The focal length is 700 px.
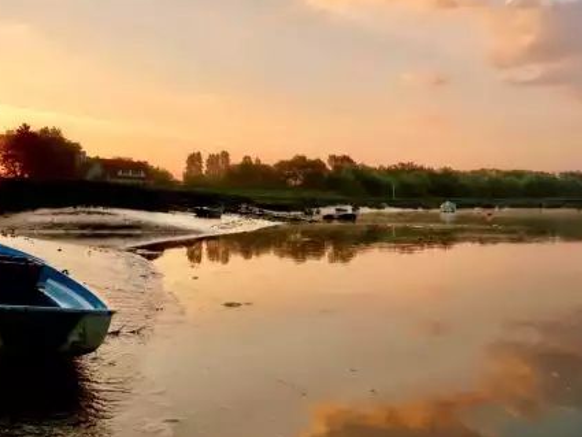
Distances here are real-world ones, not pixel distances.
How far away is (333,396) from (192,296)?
1152 centimetres

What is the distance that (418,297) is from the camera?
24795mm

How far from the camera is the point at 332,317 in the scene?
2039cm

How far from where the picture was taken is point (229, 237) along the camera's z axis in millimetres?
52096

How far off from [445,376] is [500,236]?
50.3 m

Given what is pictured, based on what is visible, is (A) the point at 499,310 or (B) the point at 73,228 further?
(B) the point at 73,228

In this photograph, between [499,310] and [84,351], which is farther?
[499,310]

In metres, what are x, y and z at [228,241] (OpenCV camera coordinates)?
(-4.35, 1.61, 47.95)

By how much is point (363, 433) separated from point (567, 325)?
11454 mm

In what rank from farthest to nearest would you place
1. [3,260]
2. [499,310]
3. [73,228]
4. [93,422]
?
[73,228] → [499,310] → [3,260] → [93,422]

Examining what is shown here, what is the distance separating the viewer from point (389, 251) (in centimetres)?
4374

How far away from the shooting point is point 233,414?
11.6 meters

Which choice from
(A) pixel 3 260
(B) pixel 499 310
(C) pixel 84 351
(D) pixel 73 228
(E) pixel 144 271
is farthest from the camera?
(D) pixel 73 228

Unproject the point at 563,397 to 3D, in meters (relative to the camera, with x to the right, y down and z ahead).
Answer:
(4.93, 3.26, 13.11)

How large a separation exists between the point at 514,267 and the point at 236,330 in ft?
70.4

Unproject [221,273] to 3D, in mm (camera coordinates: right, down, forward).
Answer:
(-3035, 2375, 30174)

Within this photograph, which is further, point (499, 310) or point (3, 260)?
point (499, 310)

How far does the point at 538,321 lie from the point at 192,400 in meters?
12.3

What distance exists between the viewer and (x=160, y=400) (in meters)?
12.2

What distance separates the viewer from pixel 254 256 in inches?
1487

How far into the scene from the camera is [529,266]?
36.5m

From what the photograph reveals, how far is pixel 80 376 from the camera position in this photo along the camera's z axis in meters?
13.3

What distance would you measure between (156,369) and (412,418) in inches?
212
